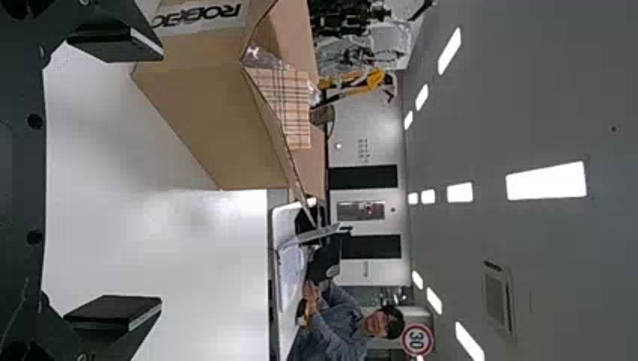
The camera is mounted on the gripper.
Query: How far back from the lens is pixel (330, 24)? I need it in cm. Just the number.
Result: 303
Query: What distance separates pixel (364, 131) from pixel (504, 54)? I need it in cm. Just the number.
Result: 695
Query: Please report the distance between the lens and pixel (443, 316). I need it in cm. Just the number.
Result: 668
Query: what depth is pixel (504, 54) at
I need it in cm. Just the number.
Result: 361
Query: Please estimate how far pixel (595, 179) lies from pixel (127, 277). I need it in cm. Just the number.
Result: 297
